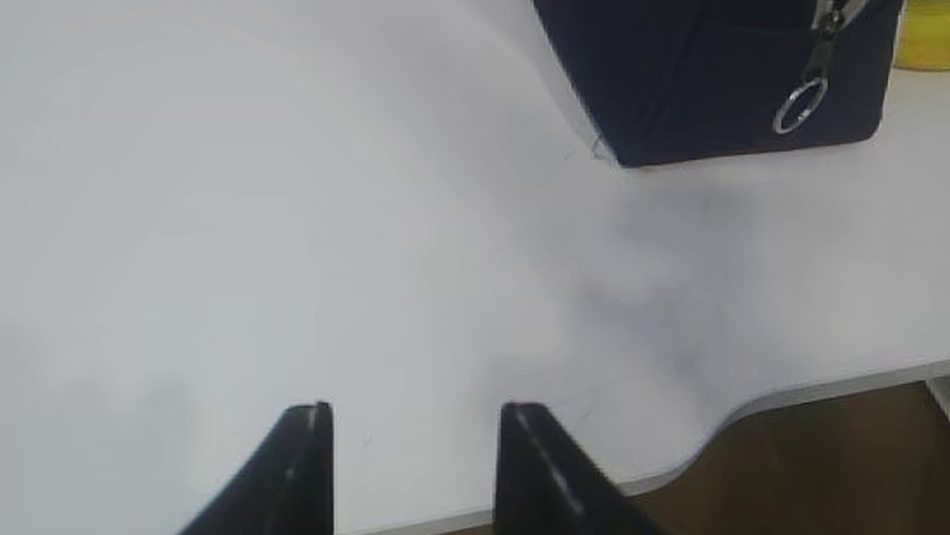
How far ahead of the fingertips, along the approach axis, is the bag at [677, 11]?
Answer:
~300 millimeters
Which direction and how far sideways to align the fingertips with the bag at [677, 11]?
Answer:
Right by 122 millimeters
